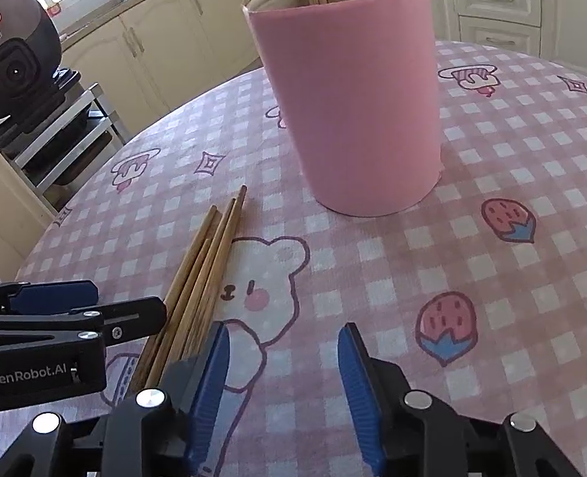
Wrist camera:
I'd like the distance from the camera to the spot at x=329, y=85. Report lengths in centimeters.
12.8 cm
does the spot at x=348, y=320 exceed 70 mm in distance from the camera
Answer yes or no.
Yes
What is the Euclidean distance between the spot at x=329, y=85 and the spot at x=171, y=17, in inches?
69.8 in
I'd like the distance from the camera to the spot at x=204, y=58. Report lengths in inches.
67.1 in
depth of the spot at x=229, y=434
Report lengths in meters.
0.129 m
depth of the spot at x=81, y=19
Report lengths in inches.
59.7 in
